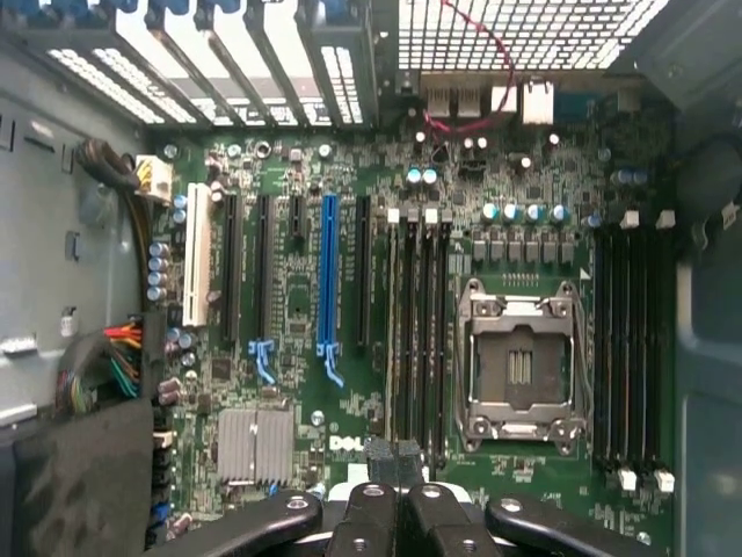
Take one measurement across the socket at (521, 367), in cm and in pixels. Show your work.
Actual size ~ 8.5 cm
Edges: (521, 296), (521, 440)
Size in the image = 440 - 296 = 144 px
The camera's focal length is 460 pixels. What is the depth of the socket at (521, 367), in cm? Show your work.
Distance from the camera = focal length * actual size / size in the image = 460 * 8.5 / 144 = 27.2 cm
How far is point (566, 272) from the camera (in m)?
0.28
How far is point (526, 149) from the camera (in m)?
0.28
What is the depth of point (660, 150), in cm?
27.7
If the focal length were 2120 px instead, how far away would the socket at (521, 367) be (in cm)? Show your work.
Distance from the camera = focal length * actual size / size in the image = 2120 * 8.5 / 144 = 125.1 cm
